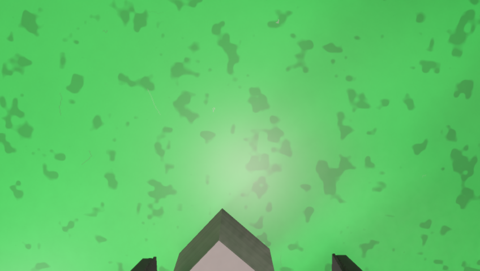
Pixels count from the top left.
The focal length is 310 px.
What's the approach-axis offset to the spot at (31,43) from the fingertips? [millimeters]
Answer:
about 22 mm
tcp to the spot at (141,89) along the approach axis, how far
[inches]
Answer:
about 0.9 in
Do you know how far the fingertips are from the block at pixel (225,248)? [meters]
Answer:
about 0.013 m
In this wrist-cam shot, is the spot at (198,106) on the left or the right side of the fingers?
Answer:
left
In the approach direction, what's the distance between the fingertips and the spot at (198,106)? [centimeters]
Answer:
about 2.5 cm
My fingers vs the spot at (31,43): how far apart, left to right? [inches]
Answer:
3.7 in left
